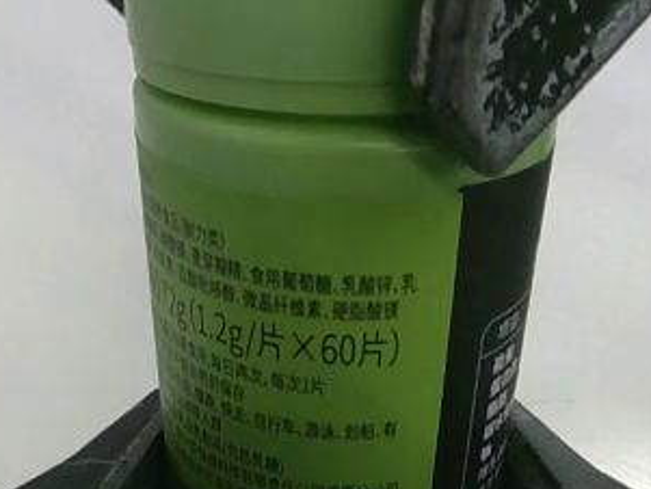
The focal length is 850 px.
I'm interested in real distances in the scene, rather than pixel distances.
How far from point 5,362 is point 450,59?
391 millimetres

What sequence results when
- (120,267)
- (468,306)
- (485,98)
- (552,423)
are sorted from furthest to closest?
(120,267), (552,423), (468,306), (485,98)

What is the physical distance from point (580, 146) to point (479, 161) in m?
0.429

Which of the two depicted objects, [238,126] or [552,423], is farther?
[552,423]

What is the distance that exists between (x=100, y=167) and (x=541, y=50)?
42.2cm

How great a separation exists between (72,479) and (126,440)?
0.053 feet

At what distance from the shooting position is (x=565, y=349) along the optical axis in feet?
1.395

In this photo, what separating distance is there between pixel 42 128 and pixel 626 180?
327mm

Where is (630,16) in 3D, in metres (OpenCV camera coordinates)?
(0.027, -0.020, 0.077)

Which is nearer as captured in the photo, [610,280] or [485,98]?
[485,98]

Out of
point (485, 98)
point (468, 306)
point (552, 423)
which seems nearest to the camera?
point (485, 98)

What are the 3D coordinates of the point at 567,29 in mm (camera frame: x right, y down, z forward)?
(20, -18, 72)

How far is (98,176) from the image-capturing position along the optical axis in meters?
0.465

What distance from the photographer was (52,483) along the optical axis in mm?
98

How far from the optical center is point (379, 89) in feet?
0.258

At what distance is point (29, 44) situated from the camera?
0.506 metres

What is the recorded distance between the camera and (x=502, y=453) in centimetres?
11.3

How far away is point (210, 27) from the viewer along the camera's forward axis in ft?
0.259

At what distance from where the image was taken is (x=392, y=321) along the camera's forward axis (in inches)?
3.47

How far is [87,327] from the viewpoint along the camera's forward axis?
0.424 metres

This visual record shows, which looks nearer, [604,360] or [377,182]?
[377,182]

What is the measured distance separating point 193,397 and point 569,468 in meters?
0.048

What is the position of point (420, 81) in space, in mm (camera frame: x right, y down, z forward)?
(8, -14, 75)
